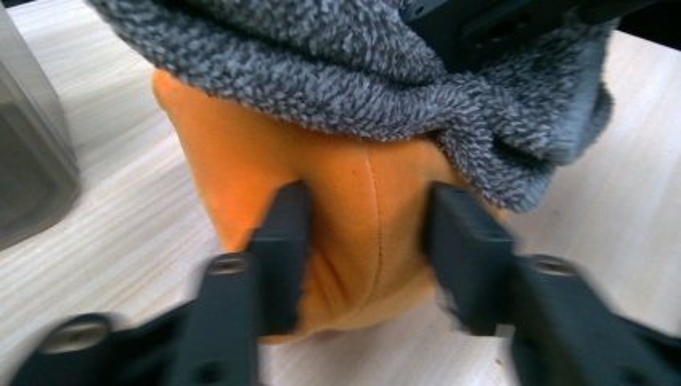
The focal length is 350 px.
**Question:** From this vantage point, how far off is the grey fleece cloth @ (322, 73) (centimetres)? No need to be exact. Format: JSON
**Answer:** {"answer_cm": 8}

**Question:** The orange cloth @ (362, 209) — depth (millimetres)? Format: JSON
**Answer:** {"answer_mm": 84}

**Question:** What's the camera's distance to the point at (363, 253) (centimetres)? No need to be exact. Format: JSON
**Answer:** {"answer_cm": 9}

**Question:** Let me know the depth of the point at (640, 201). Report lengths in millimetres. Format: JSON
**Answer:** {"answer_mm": 198}

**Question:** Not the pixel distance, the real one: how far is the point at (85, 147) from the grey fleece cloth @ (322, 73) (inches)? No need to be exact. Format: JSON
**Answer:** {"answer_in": 8}

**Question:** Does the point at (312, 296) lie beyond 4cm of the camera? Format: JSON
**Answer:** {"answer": true}

